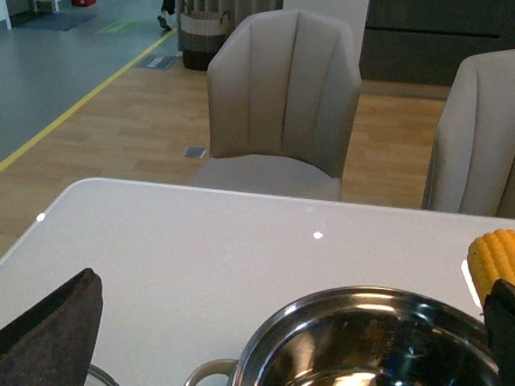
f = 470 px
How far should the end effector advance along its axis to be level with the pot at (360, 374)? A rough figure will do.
20 centimetres
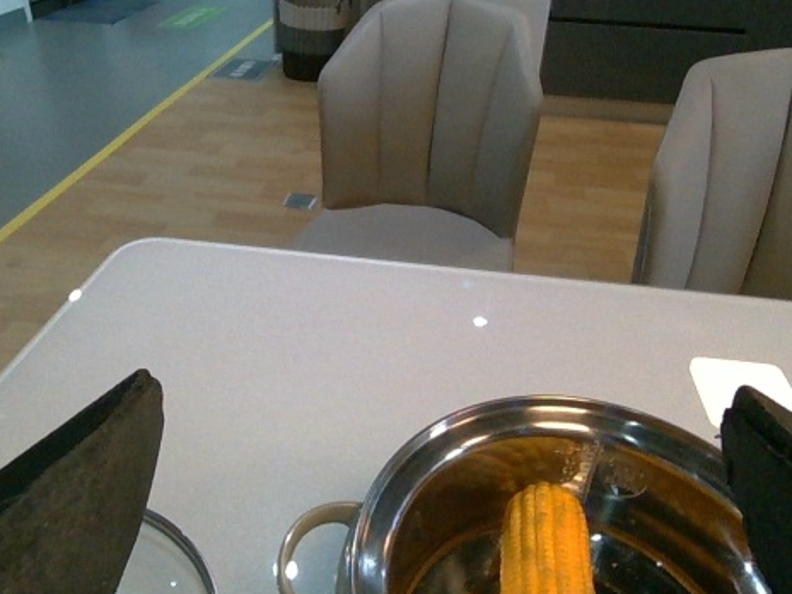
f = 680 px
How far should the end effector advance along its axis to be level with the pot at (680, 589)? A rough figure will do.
16 centimetres
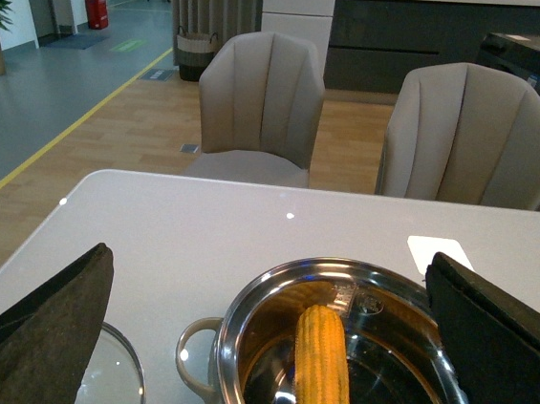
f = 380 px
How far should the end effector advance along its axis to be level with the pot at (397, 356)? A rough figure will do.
17 centimetres
